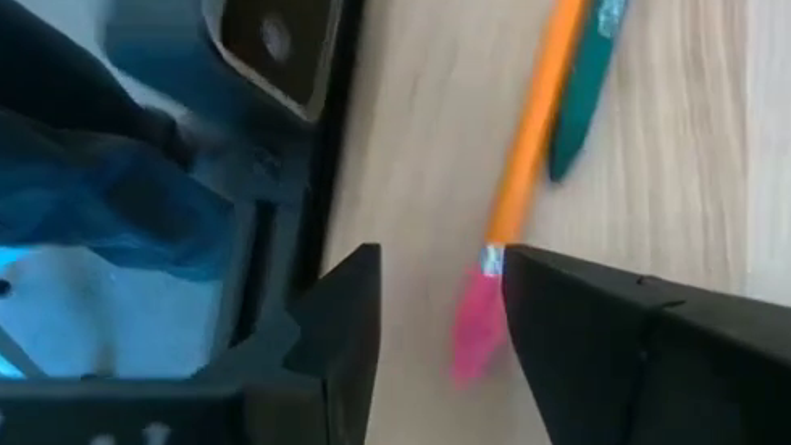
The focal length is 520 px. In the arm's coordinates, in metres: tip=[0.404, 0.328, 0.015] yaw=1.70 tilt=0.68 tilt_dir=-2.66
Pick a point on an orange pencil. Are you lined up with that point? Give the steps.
Orange pencil: at (480, 328)
Going straight down, the gripper lands at: (464, 273)
Gap right in the image ≈ 0.003 m
Gap up in the image ≈ -0.013 m
Image right, in the arm's axes = (cos(yaw), sin(yaw)) = (cos(1.70), sin(1.70)) = (-0.129, 0.992)
Image up, in the arm's axes = (-sin(yaw), cos(yaw)) = (-0.992, -0.129)
Move = gap right · image right + gap up · image up = 0.003 · (-0.129, 0.992) + (-0.013) · (-0.992, -0.129) = (0.013, 0.005) m
New position = tip + move = (0.404, 0.328) + (0.013, 0.005) = (0.417, 0.333) m
Distance to move = √(0.013² + 0.005²) = 0.014 m
Lined up (within 0.02 m)? 0.014 < 0.02, so yes
